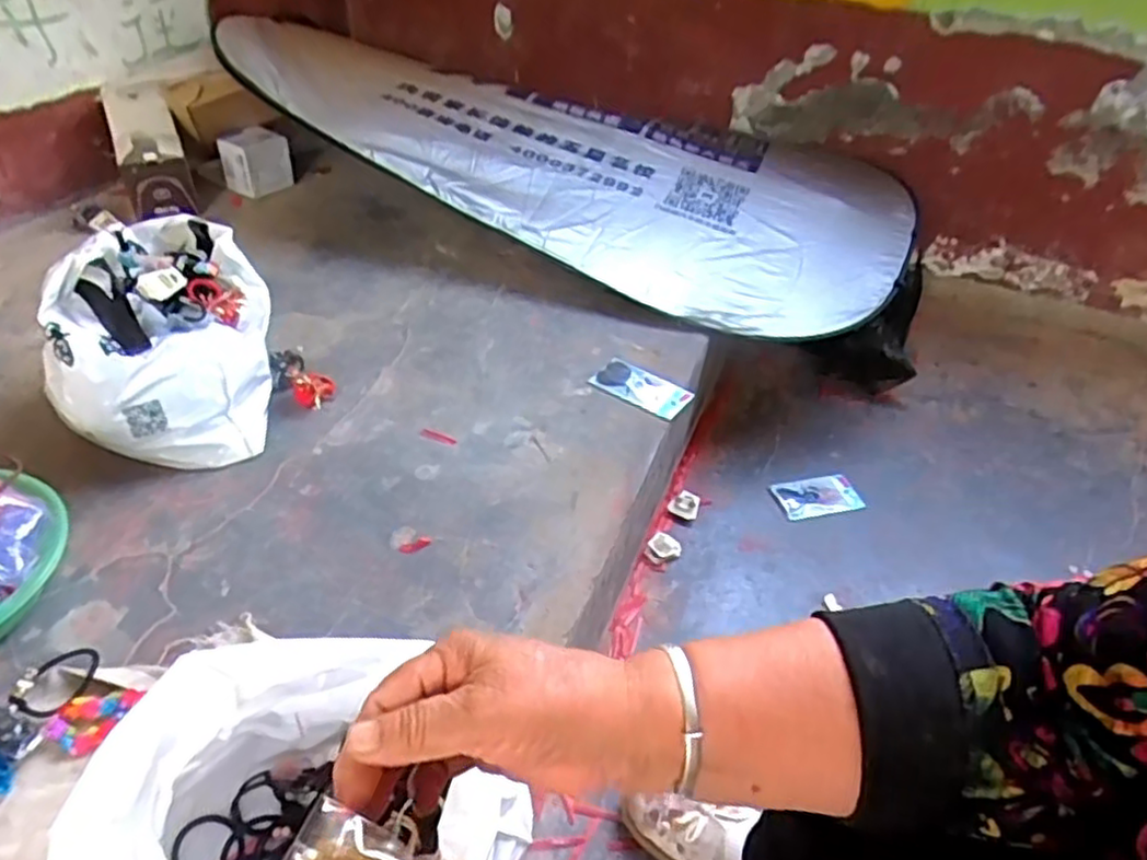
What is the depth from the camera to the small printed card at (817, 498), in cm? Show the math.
Edges: (769, 487), (865, 506)
Actual span parallel to the image plane ≈ 15.6 cm
Span in the image = √((865 − 769)² + (506 − 487)²) = 98 px
Focal length ≈ 730 px
Distance from the camera = focal length × actual span / span in the image = 730 × 15.6 / 98 = 116.2 cm
